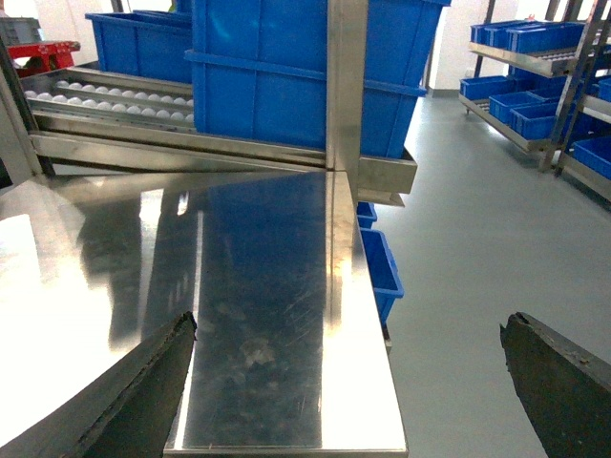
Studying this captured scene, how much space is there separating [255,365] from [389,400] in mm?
120

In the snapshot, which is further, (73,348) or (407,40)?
(407,40)

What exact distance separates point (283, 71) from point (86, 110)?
1.721 ft

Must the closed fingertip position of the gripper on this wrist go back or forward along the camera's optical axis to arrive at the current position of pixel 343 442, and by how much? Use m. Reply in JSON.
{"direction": "forward", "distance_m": 0.182}

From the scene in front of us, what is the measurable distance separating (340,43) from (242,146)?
0.280 m

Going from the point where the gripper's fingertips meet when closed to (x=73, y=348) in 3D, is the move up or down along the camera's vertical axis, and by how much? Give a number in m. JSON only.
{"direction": "down", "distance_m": 0.084}

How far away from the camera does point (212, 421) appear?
0.975 ft

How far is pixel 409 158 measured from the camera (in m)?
0.832

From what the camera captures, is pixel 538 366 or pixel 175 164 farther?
pixel 175 164

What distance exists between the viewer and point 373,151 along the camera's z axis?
828mm

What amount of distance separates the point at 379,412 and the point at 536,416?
24.1 centimetres

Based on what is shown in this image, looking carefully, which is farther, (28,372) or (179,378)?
(28,372)

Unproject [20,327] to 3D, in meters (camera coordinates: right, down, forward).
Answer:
(-0.299, 0.093, 0.389)

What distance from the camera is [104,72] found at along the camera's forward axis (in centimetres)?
114.5

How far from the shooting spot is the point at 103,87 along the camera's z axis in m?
1.102

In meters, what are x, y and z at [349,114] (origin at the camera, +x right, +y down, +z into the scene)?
(0.070, -0.226, 0.695)

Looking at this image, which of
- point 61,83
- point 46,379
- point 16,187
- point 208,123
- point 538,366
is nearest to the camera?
point 538,366

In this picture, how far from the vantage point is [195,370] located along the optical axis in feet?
1.117

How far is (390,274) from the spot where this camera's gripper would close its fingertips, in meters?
1.106

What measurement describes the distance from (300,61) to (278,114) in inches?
4.41

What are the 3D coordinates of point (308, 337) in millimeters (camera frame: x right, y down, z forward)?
(-3, 99, 376)

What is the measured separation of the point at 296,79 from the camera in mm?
755

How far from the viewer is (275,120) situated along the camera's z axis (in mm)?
804

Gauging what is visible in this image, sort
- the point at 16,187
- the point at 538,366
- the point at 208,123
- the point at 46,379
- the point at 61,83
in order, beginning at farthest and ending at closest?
the point at 61,83, the point at 208,123, the point at 16,187, the point at 46,379, the point at 538,366

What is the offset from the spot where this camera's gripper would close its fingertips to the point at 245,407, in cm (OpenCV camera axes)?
(-6.2, 11.5, 20.6)

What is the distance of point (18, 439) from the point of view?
62 mm
